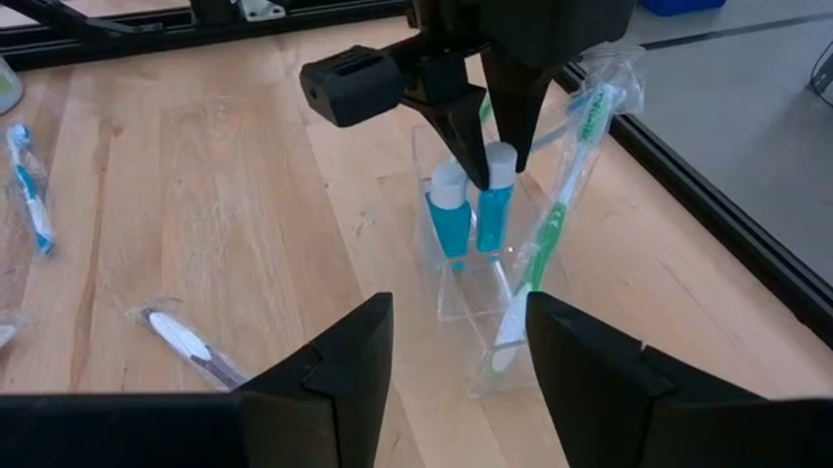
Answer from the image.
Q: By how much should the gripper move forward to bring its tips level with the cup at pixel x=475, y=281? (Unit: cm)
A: Estimated 19.5 centimetres.
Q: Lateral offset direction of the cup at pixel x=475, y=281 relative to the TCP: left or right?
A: Right, as far as I can tell.
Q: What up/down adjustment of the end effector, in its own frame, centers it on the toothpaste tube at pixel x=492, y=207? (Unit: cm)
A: The gripper should go 2.3 centimetres down.
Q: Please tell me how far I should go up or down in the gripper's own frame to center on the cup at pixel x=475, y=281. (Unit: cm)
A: You'd move 9.1 centimetres down.
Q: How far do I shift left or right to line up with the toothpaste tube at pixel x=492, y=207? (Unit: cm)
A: Just about 3.7 centimetres right.
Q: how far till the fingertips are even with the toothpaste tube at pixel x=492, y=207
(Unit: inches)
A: About 6.5 inches.
